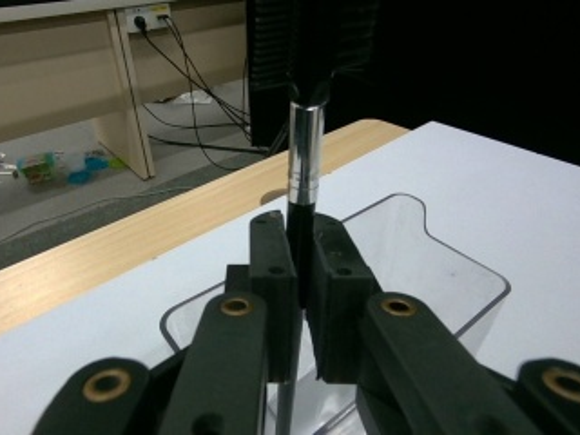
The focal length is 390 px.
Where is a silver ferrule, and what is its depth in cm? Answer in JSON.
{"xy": [307, 120], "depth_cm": 8.4}
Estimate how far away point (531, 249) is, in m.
0.31
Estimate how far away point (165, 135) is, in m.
2.21
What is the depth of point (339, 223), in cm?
10.6
